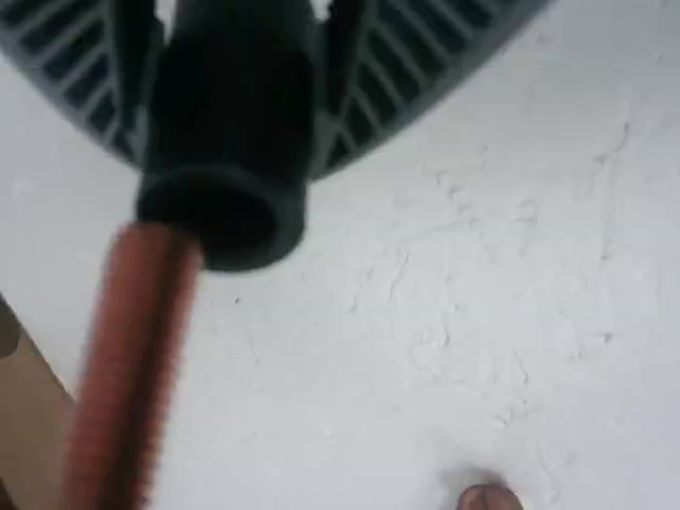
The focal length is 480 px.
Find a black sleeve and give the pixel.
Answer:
(227, 128)

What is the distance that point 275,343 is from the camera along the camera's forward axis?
0.24 meters

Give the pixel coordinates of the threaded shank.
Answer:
(126, 361)

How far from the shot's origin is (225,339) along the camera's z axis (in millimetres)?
237

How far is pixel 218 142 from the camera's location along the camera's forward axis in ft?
0.23

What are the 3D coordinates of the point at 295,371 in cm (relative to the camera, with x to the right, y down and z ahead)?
(-1.9, 6.1, 23.8)

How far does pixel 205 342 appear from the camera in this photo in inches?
9.32

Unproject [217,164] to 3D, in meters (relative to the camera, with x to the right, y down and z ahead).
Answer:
(-0.017, -0.012, 0.069)

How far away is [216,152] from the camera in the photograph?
6.9 centimetres

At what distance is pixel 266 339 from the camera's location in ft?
0.78

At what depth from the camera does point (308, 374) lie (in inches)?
9.35

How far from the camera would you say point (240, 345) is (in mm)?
238
